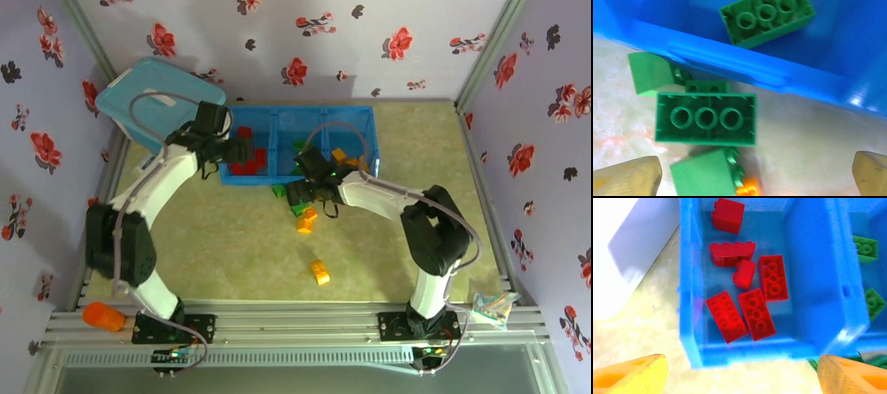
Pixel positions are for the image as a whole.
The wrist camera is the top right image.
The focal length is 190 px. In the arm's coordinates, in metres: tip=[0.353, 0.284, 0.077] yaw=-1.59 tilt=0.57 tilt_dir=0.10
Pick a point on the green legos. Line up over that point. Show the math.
Green legos: pixel (705, 118)
Going straight down, the gripper lands at: (761, 143)
Error right in the picture ~ -0.034 m
Error up in the picture ~ 0.021 m
Picture right, in the arm's axes = (cos(yaw), sin(yaw)) = (cos(-1.59), sin(-1.59)) = (-0.019, -1.000)
Picture up, in the arm's axes = (-sin(yaw), cos(yaw)) = (1.000, -0.019)
Move = error right * picture right + error up * picture up = -0.034 * (-0.019, -1.000) + 0.021 * (1.000, -0.019) = (0.022, 0.034) m
Target = tip + move = (0.353, 0.284) + (0.022, 0.034) = (0.375, 0.318) m
Distance to move = sqrt(0.022**2 + 0.034**2) = 0.040 m
Lined up to begin with (within 0.02 m)? 0.040 >= 0.02, so no
